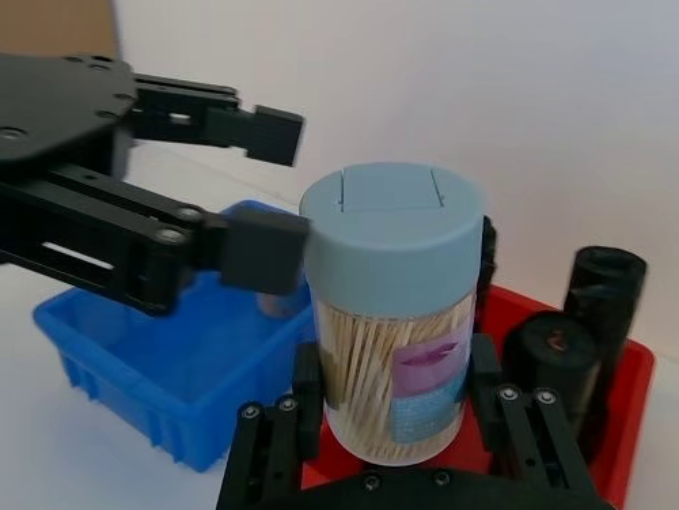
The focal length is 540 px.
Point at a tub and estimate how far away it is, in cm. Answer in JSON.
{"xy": [391, 329], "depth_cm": 12.8}
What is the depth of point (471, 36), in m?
0.505
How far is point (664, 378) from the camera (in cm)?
48.5
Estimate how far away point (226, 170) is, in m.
0.771
